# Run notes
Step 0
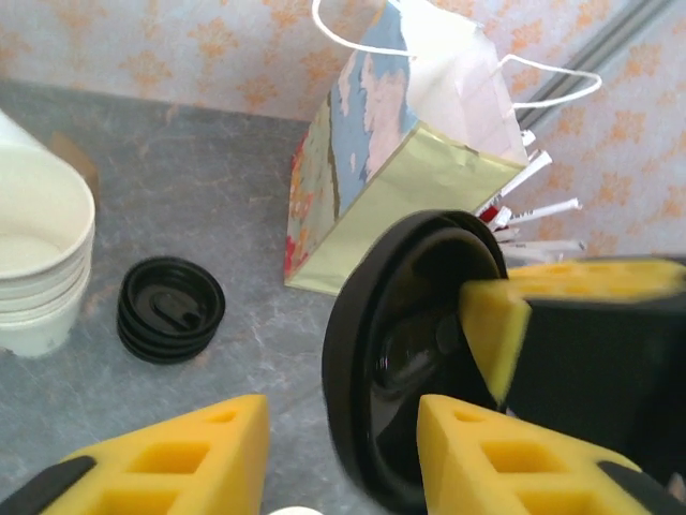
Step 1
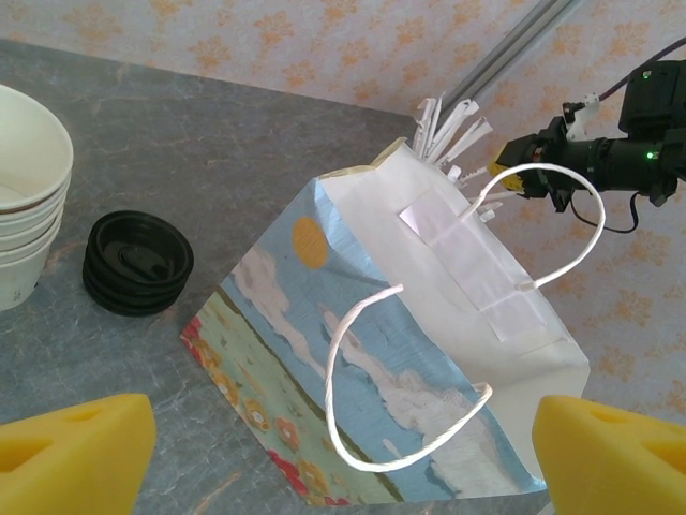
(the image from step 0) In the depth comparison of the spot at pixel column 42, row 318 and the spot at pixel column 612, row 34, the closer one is the spot at pixel column 42, row 318.
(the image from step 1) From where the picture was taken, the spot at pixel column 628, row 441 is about 69 mm away.
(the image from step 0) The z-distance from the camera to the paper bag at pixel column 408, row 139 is 301 mm.
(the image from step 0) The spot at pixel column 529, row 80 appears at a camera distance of 706 mm.
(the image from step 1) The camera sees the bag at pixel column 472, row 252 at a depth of 314 mm.
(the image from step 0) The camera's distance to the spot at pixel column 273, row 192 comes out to 555 mm.
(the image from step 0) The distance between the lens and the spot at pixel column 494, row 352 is 128 mm.
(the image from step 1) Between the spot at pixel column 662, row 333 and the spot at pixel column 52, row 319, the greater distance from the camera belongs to the spot at pixel column 662, row 333.
